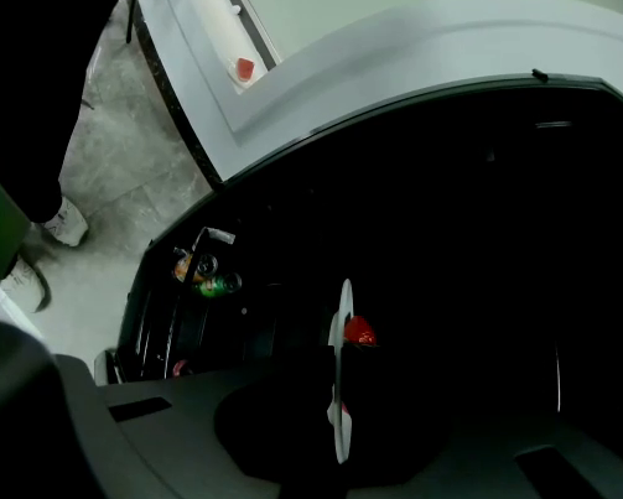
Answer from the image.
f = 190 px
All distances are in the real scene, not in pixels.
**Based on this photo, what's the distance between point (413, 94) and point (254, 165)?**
20 cm

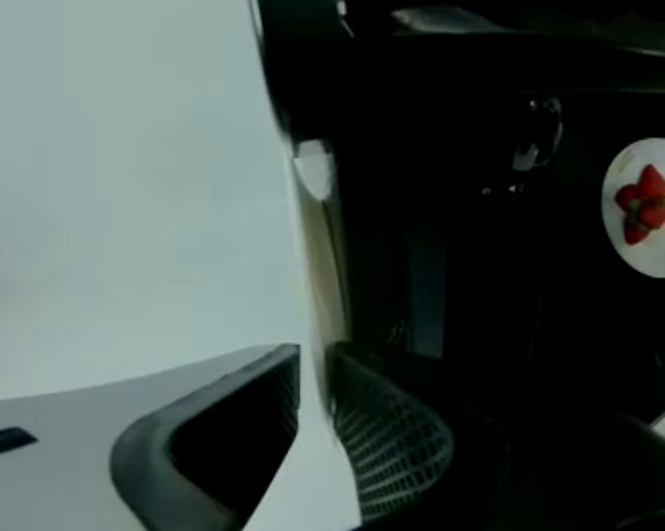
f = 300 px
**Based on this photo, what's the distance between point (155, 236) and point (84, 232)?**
24 cm

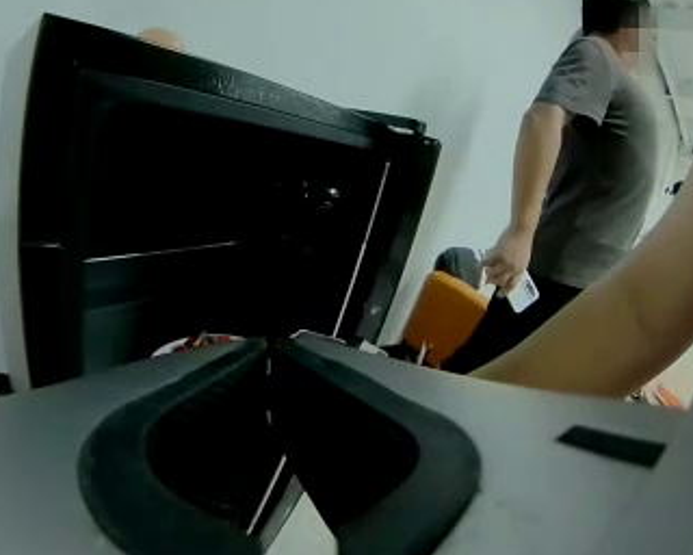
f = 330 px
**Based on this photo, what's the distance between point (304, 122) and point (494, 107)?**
146 cm

